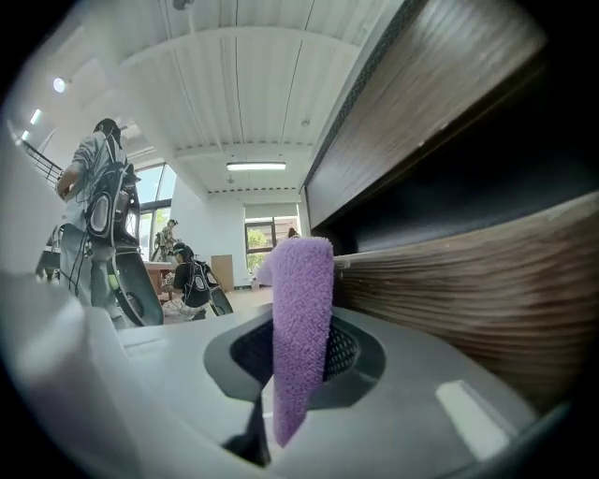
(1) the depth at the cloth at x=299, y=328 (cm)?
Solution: Its depth is about 7.2 centimeters.
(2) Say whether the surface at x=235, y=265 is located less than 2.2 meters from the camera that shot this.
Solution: No
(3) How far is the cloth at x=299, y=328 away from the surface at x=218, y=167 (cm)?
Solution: Estimated: 378.4 centimeters.
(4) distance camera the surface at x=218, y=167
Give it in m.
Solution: The surface at x=218, y=167 sits about 2.931 meters away.
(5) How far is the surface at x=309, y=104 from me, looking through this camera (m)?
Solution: It's about 1.738 meters away.
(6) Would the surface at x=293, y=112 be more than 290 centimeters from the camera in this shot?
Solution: No
